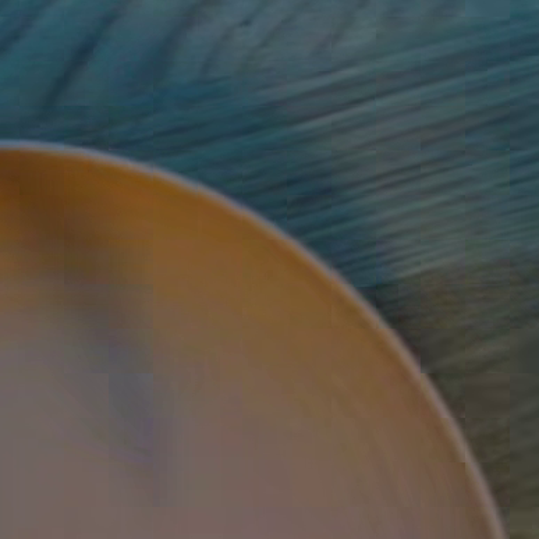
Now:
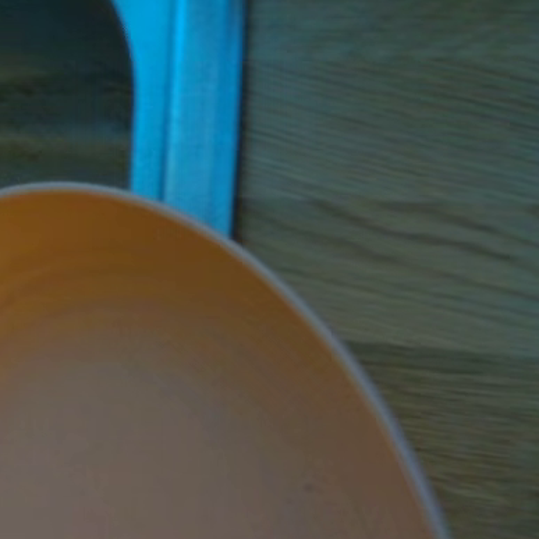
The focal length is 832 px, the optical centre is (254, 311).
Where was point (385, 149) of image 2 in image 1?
out of view
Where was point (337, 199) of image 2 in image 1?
out of view
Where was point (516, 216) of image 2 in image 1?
out of view
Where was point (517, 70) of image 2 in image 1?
out of view
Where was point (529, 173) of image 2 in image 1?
out of view
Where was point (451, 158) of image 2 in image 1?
out of view
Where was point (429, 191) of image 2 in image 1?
out of view
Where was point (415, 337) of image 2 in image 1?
out of view
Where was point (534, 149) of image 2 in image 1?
out of view
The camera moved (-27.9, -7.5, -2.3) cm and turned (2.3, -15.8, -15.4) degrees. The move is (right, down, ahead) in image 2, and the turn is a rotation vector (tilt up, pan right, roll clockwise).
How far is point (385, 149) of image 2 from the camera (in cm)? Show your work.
Match in image 1: out of view, so can't triangulate
Depth by eye: about 30.3 cm
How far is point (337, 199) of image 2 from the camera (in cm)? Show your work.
Match in image 1: out of view, so can't triangulate
Depth by eye: about 30.6 cm
